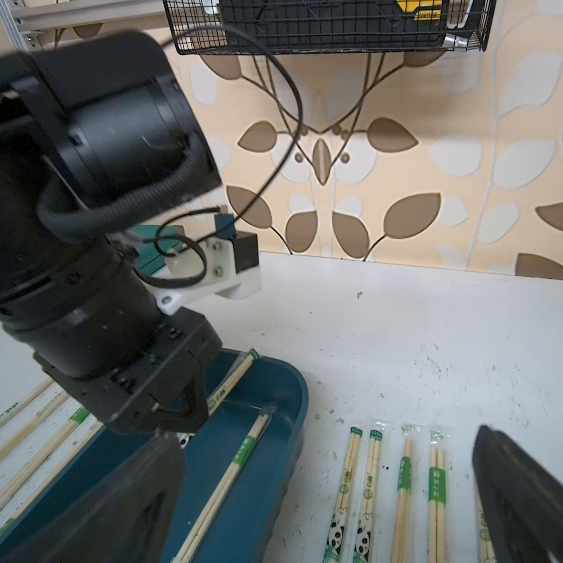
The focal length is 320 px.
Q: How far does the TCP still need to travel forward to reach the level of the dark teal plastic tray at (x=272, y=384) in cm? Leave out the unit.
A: 18.6
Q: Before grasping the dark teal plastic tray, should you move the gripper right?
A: nope
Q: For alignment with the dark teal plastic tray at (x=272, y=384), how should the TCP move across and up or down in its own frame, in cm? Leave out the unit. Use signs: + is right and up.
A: -5.4, -15.5
